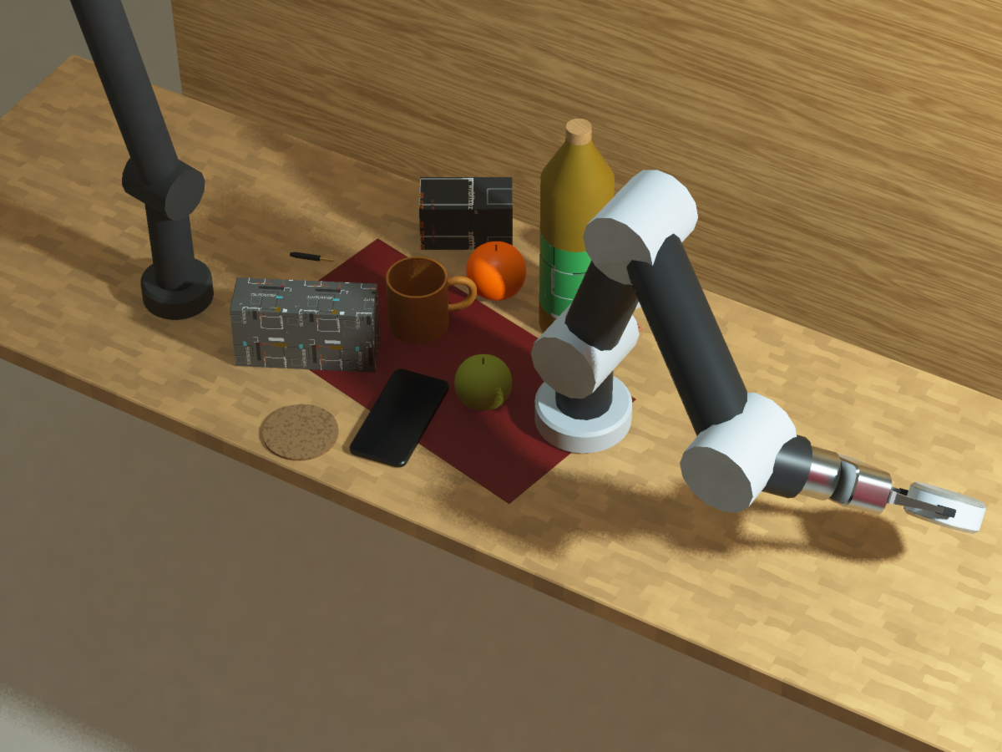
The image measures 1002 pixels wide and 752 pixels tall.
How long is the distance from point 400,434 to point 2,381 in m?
1.305

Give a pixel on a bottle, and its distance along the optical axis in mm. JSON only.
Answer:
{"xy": [567, 216], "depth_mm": 2874}

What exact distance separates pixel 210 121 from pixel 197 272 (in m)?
0.346

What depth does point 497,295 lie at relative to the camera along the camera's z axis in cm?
304.3

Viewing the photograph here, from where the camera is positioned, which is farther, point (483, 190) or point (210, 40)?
point (210, 40)

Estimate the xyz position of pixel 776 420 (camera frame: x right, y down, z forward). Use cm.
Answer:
(29.0, 4.7, 256.9)

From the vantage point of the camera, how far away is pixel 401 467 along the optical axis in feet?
9.432

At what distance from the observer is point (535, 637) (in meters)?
3.618

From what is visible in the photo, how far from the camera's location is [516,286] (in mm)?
3044

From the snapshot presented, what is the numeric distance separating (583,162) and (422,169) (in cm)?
78.4

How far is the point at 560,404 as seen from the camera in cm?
288.2

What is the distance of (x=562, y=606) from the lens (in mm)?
3660

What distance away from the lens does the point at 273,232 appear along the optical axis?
10.404 feet

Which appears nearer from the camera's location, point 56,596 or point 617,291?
point 617,291

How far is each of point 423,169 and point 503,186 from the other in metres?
0.486

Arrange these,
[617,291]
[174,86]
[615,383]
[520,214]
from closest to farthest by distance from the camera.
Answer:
[617,291], [615,383], [520,214], [174,86]

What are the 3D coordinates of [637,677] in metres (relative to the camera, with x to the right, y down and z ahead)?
(0.199, 0.439, 3.564)

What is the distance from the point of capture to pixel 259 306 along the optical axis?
293.2 cm

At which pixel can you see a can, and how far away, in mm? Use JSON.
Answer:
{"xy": [962, 504], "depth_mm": 2624}
